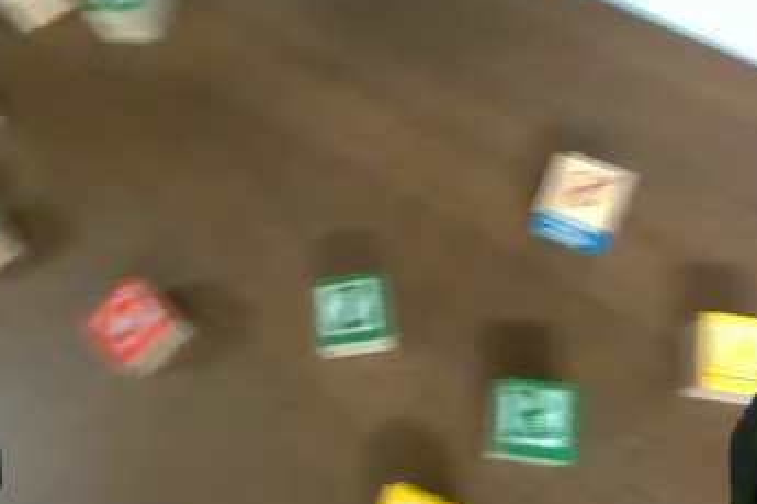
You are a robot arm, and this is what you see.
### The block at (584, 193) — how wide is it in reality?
Approximately 3.7 centimeters

